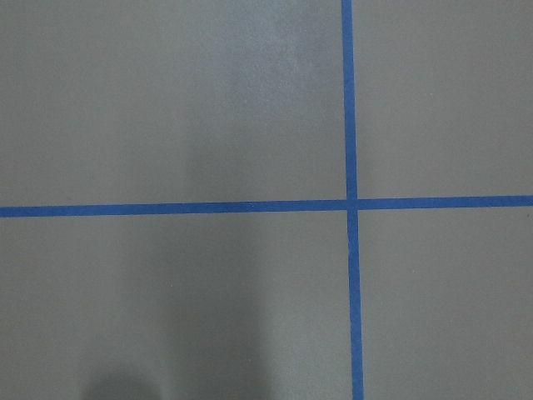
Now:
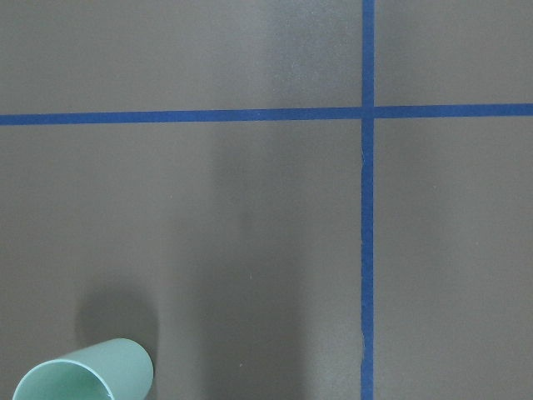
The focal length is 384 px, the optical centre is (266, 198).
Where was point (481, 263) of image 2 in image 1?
[455, 338]
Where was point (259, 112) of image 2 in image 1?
[252, 203]
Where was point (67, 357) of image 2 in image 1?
out of view
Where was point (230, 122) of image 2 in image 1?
[225, 212]
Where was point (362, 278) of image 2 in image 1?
[352, 356]
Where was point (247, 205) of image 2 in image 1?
[244, 291]
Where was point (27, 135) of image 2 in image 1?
[24, 226]
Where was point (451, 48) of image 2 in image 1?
[423, 145]
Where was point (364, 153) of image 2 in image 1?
[349, 240]
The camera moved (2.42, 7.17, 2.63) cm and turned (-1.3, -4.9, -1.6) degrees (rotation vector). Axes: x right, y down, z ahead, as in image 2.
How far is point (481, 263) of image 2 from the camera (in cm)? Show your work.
Same point in image 1: (455, 338)
Lens distortion: small
With the camera's turn undone = (455, 338) rotated by (1.3, 4.9, 1.6) degrees = (492, 340)
Shift in y = 340 − 263 = 77 px
Pixels from centre = 340 − 198 = 142 px
Depth = (focal length × move down − pixels from centre × move ahead) ÷ shift = (384 × 7.17 − 142 × 2.63) ÷ 77 = (2753.28 − 373.46) ÷ 77 = 2379.82 ÷ 77 = 30.9 cm
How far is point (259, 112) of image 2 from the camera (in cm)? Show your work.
Same point in image 1: (252, 203)
Lens distortion: small
With the camera's turn undone = (252, 203) rotated by (1.3, 4.9, 1.6) degrees = (285, 194)
Shift in y = 194 − 112 = 82 px
Pixels from centre = 194 − 198 = -4 px
Depth = (focal length × move down − pixels from centre × move ahead) ÷ shift = (384 × 7.17 − (-4) × 2.63) ÷ 82 = (2753.28 − (-10.52)) ÷ 82 = 2763.8 ÷ 82 = 33.7 cm
